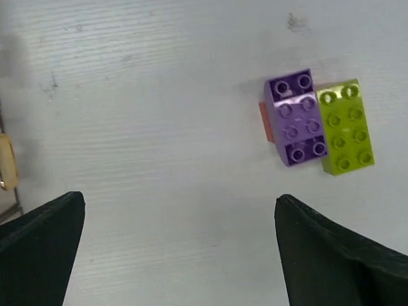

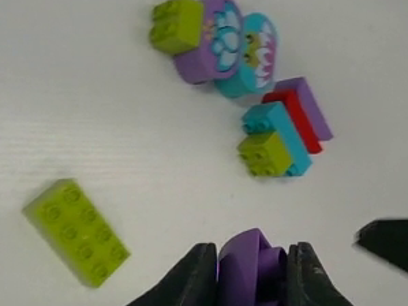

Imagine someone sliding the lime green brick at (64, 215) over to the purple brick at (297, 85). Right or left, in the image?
Right.

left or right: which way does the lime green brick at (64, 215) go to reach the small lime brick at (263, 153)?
Right.

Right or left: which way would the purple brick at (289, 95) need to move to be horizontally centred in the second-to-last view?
Left.

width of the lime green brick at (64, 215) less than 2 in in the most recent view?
Yep.

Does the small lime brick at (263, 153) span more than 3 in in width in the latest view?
Nope.

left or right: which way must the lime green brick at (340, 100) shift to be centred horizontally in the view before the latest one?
Left.

